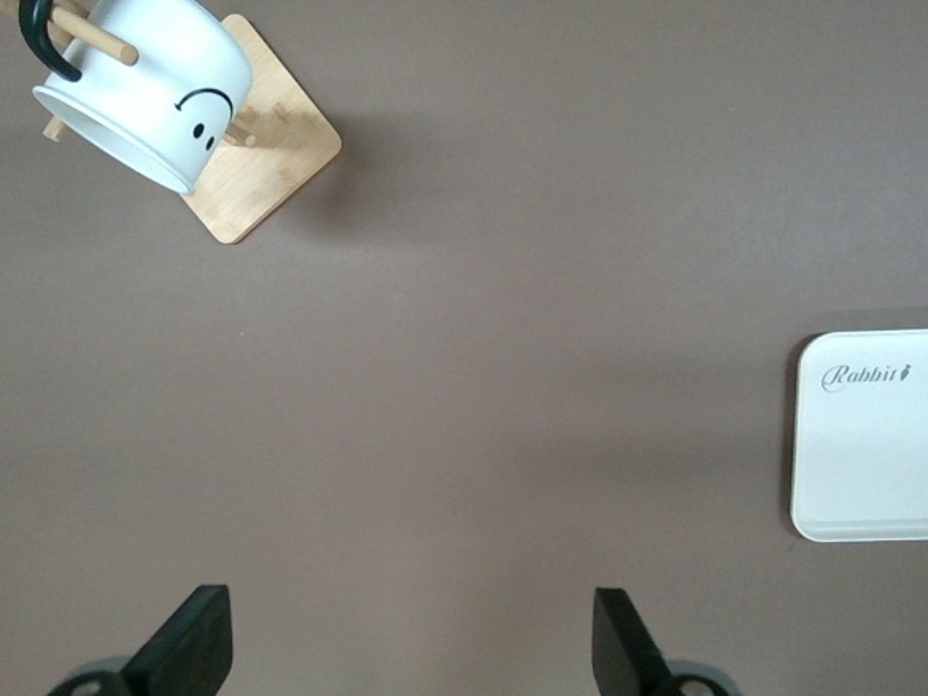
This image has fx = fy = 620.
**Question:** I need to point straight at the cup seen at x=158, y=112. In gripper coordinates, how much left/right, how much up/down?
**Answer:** The alignment correction needed for the cup seen at x=158, y=112 in the gripper's frame is 15.1 centimeters left and 19.8 centimeters up.

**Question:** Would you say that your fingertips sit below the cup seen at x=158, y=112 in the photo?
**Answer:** Yes.

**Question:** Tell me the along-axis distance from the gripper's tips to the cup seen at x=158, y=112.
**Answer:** Moving straight along its axis, the tool tip reaches the level of the cup seen at x=158, y=112 after 18.9 centimeters.

